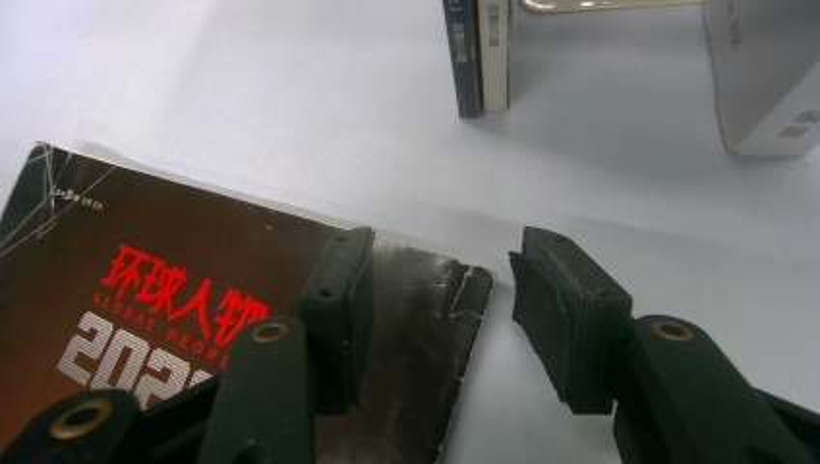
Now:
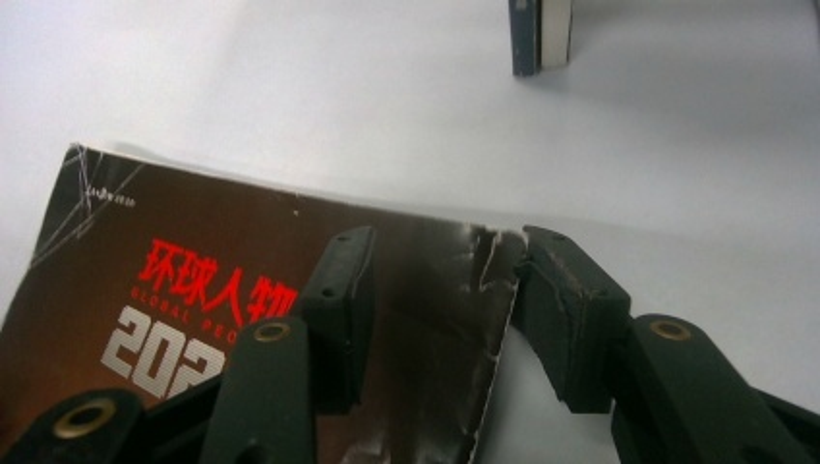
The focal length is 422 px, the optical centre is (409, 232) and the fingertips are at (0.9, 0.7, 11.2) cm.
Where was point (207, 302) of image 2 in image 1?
[174, 311]
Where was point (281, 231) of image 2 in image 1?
[252, 244]
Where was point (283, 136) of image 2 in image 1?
[249, 152]
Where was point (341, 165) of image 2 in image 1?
[305, 184]
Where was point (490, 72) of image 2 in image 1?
[438, 111]
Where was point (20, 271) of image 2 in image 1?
out of view
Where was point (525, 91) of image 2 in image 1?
[469, 132]
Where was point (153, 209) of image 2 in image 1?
[122, 214]
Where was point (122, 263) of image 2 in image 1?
[85, 267]
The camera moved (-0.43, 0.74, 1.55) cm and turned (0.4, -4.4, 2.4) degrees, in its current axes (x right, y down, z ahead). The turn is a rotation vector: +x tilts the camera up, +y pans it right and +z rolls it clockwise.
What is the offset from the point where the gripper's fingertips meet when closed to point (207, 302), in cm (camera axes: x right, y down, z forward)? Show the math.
Match in image 1: (174, 311)
Lens distortion: small, but there's too little parallax to triangulate reliably
Depth: about 14.2 cm
Right of the camera = (x - centre x) * depth / focal length = (207 - 409) * 14.2 / 422 = -6.8 cm
Down from the camera = (y - centre y) * depth / focal length = (302 - 232) * 14.2 / 422 = 2.4 cm
From the fingertips = (right, down, depth) - fingertips = (-6.8, 2.4, 14.2) - (0.9, 0.7, 11.2) = (-7.7, 1.7, 3.0) cm
Between the fingers? no
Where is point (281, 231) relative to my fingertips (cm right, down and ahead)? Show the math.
Match in image 1: (252, 244)
Lens distortion: small
Corrected for the turn = (252, 244) rotated by (-0.4, 4.4, -2.4) degrees = (289, 252)
Shift in y = 252 - 231 = 21 px
Pixels from centre = 252 - 232 = 20 px
Depth = (focal length * move down - pixels from centre * move ahead) / shift = (422 * 0.74 - 20 * 1.55) / 21 = (312.28 - 31) / 21 = 281.28 / 21 = 13.4 cm
Right of the camera = (x - centre x) * depth / focal length = (281 - 409) * 13.4 / 422 = -4.1 cm
Down from the camera = (y - centre y) * depth / focal length = (231 - 232) * 13.4 / 422 = 0.0 cm
From the fingertips = (right, down, depth) - fingertips = (-4.1, 0.0, 13.4) - (0.9, 0.7, 11.2) = (-5.0, -0.7, 2.2) cm
Between the fingers? no
